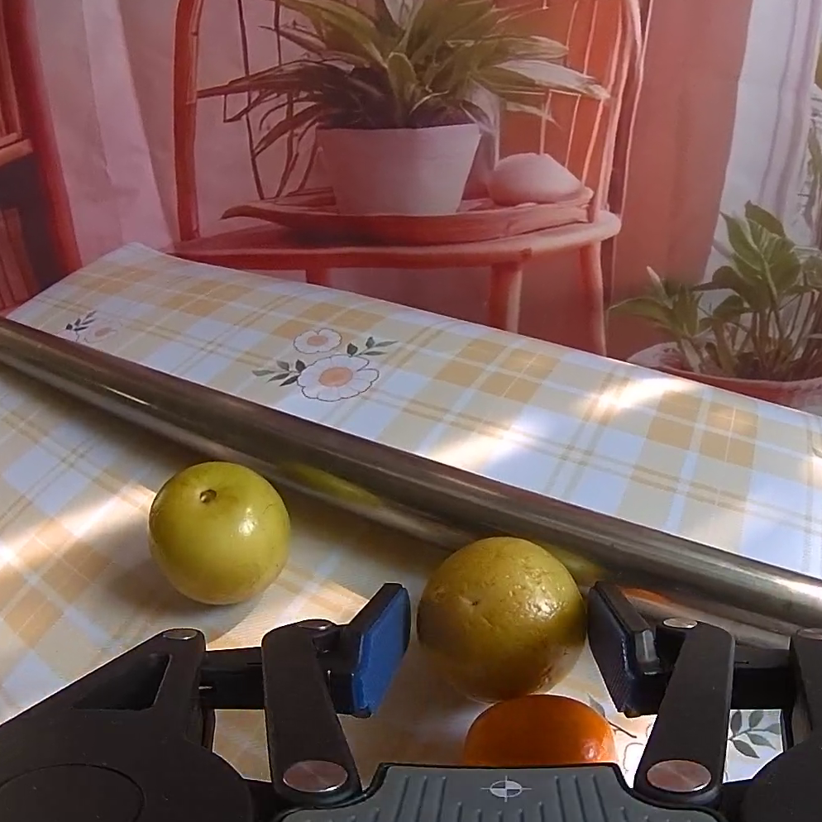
> need width of the yellow fruit @ (x=501, y=614)
Give it in cm. Use a full sentence.
From the image, the width of the yellow fruit @ (x=501, y=614) is estimated at 4 cm.
> Camera distance of the orange @ (x=537, y=728)? Give it in cm. Use a full sentence.
Judging by eye, the orange @ (x=537, y=728) is 13 cm from the camera.
